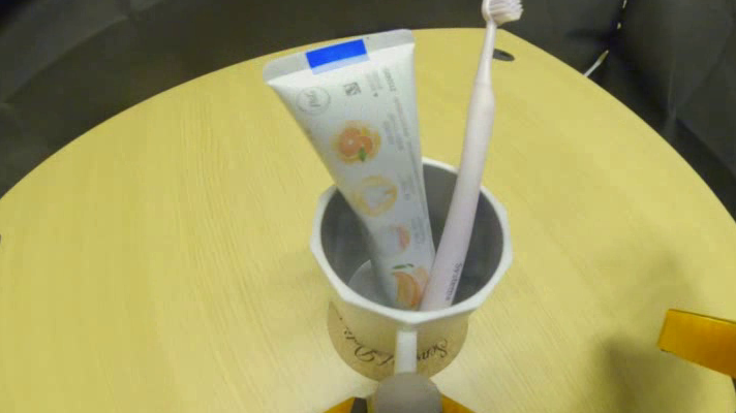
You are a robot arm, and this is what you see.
<question>Estimate the distance between the camera and the spot at column 556, row 188. Give it in centimetres.</question>
<answer>28.5 cm</answer>
<question>The spot at column 483, row 352 is it farther from camera than the cup at pixel column 407, row 326? Write 1 for yes and 0 for no.</question>
<answer>1</answer>
<question>Can you tell me whether the spot at column 592, row 249 or the spot at column 367, row 370 is closer to the camera?</question>
<answer>the spot at column 367, row 370</answer>
<question>What's the range from the camera to the spot at column 525, row 159 (centimetres)?</question>
<answer>31.3 cm</answer>
<question>What distance is the spot at column 304, row 295 from the camera at (centimetres)?</question>
<answer>21.7 cm</answer>
<question>I want to know how far the spot at column 142, row 338 is from the camera. Give it in centimetres.</question>
<answer>19.7 cm</answer>
